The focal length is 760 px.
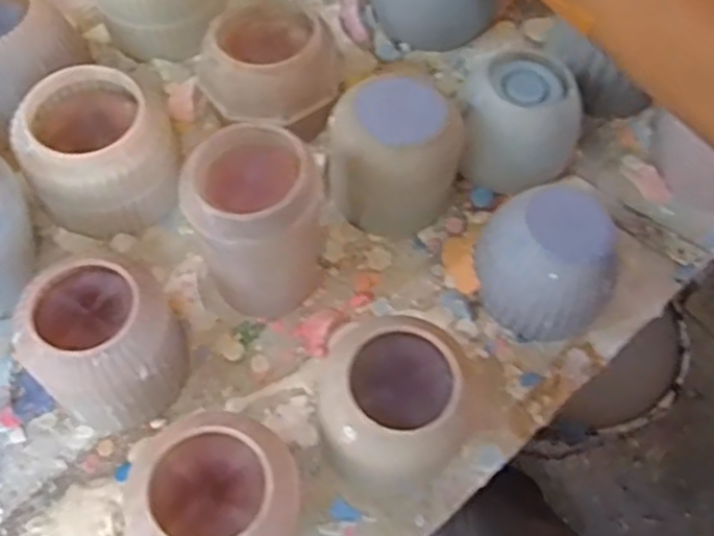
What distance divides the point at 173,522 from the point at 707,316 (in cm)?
121.6

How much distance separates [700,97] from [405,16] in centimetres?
24.7

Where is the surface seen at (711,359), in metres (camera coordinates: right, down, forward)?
(0.613, 0.158, 1.309)

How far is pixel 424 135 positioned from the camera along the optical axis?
0.43 metres

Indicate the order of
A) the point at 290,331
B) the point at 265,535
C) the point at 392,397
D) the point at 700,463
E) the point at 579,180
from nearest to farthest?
the point at 265,535
the point at 392,397
the point at 290,331
the point at 579,180
the point at 700,463

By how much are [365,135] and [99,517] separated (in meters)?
0.25

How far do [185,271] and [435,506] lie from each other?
0.20 m

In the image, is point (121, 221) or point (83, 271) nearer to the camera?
point (83, 271)

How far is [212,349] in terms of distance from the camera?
446mm

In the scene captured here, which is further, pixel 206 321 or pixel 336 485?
pixel 206 321

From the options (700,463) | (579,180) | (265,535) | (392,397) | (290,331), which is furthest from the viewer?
(700,463)

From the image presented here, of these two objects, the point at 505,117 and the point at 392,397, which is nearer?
the point at 392,397

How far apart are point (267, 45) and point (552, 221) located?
0.22 m

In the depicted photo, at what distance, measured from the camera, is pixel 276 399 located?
17.02 inches

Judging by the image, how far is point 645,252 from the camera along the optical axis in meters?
0.49

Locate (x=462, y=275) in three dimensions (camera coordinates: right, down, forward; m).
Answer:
(0.066, 0.005, 0.472)

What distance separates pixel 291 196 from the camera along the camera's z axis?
37.7 cm

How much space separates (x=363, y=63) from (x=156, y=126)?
0.572 ft

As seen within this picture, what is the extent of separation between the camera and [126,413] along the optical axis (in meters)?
0.40

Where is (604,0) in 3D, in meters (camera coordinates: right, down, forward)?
(0.122, -0.132, 0.375)

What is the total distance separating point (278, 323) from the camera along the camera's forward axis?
0.46m

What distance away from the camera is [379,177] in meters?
0.44

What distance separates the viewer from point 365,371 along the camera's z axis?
0.37 m
